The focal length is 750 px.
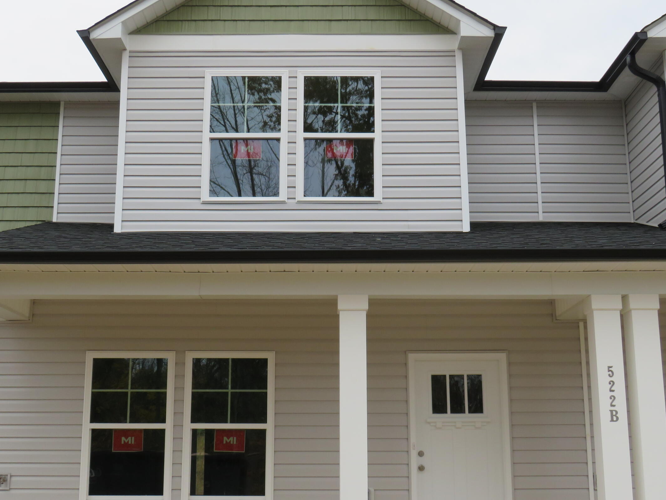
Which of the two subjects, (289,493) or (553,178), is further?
(553,178)

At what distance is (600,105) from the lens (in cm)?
913

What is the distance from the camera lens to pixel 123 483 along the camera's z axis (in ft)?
24.9

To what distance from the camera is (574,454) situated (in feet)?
25.1

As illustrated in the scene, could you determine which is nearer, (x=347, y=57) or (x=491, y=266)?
(x=491, y=266)

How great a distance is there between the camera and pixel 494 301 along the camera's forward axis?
794 centimetres

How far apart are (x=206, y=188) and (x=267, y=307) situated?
4.65ft

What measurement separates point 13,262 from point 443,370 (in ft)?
14.3

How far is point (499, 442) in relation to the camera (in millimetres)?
7778

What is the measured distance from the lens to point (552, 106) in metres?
9.12

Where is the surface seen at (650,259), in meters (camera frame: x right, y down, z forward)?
(2.59, 0.07, 6.12)

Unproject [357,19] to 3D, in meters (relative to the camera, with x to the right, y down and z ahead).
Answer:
(0.27, -2.54, 8.23)

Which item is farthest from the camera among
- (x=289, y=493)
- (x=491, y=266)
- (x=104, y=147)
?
(x=104, y=147)

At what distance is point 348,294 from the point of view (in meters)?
6.45

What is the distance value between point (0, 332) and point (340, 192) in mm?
3886

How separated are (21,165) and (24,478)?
3611 mm

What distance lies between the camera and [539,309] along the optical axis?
26.1 ft

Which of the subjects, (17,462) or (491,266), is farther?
(17,462)

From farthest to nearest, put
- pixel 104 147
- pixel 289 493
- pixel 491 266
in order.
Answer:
pixel 104 147 > pixel 289 493 > pixel 491 266

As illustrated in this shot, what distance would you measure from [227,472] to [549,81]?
5819mm

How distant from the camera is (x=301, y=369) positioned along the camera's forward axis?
25.5ft

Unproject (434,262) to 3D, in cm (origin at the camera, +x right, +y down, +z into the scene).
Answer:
(83, 10, 615)

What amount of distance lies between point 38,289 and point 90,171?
264 centimetres
